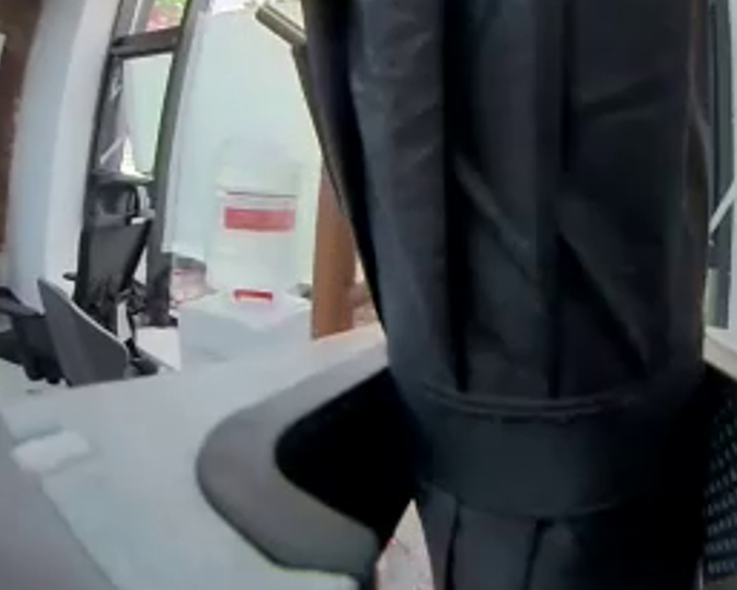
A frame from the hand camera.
Operator: Does the umbrella at (529, 256) appear deeper in the image than point (308, 196)?
Robot: No.
Operator: I need the actual distance from point (233, 213) to point (296, 173), not the on-screen one.
Robot: 0.20 meters.
Operator: Roughly how far is point (259, 181) from point (210, 264) in the actual scene?
Robot: 0.28 meters.
